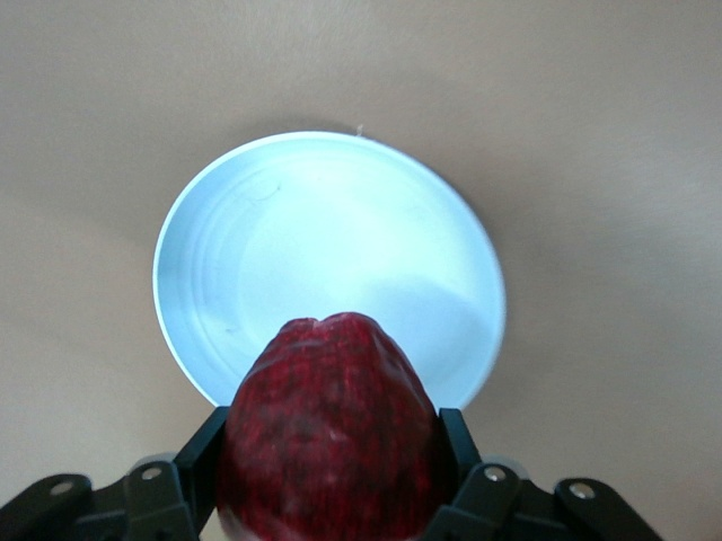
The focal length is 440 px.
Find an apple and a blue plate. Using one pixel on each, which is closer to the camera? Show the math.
Apple: pixel (327, 384), depth ≈ 12.3 cm
Blue plate: pixel (327, 249), depth ≈ 25.8 cm
Comparison: 12.3 < 25.8
Answer: apple
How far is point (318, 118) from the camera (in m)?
0.235
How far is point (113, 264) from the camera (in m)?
0.282
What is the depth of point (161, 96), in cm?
23.9
